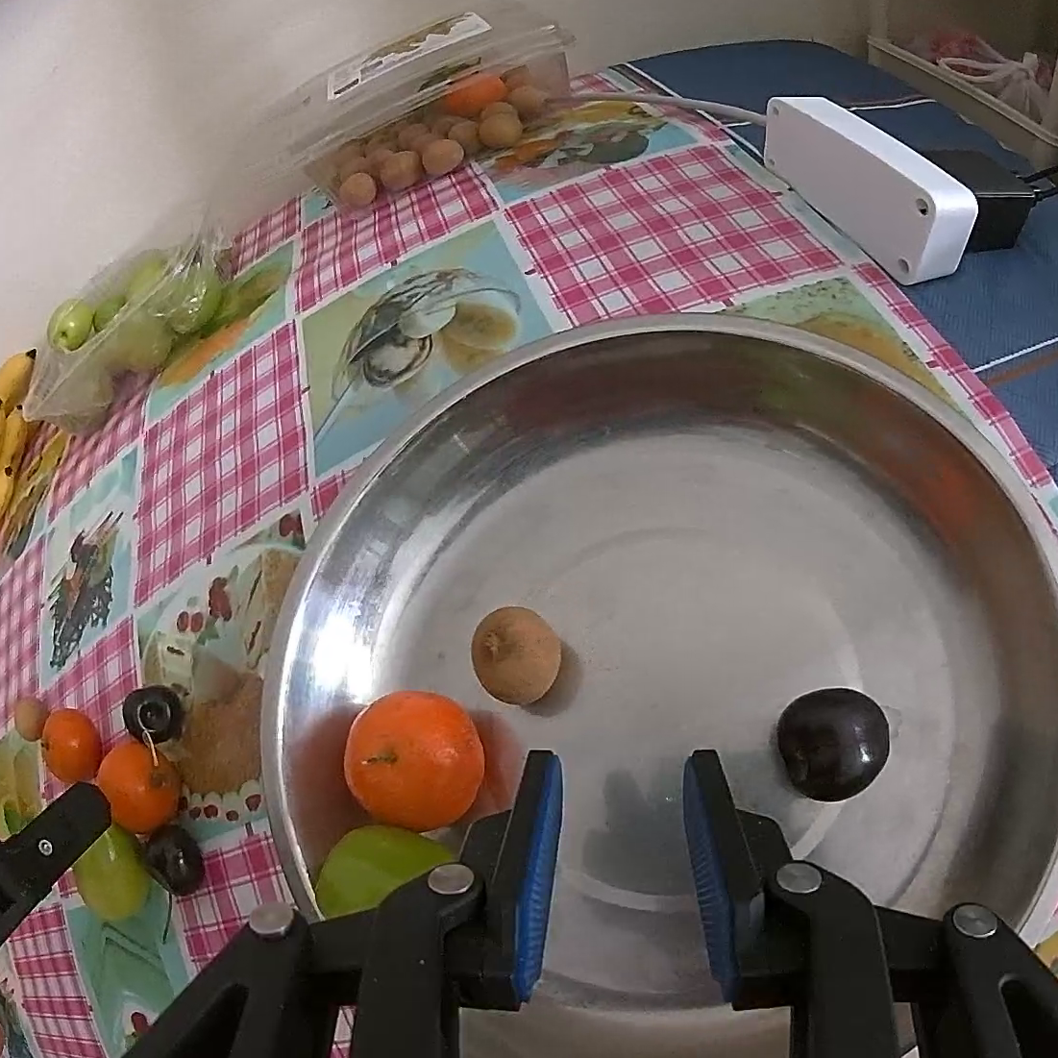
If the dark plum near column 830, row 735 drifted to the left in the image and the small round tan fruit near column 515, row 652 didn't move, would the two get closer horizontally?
yes

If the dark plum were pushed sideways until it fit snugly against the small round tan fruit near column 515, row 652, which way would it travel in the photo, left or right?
left

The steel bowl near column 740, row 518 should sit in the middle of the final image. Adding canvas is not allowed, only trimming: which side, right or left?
left

